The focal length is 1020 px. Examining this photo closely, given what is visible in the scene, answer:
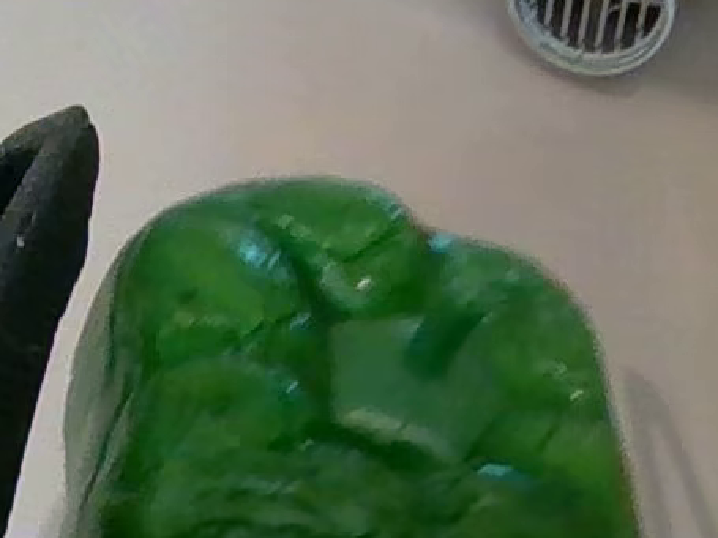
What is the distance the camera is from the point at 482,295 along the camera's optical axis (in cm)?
12.6

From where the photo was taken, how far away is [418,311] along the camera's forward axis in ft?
0.403

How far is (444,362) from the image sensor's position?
4.71 inches

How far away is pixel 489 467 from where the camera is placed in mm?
114

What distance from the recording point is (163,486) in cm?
11.1

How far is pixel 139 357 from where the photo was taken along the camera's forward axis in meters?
0.121

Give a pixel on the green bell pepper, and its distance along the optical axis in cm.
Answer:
(343, 452), 11.2 cm

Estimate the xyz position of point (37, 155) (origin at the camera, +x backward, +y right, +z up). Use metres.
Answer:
(-0.111, -0.035, 0.013)

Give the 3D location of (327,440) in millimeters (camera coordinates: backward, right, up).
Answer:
(-113, -3, -18)

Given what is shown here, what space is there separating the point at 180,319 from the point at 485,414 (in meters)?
0.037

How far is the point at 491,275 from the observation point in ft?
0.424

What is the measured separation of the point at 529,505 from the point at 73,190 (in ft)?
0.204

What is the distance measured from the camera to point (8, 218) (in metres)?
0.102
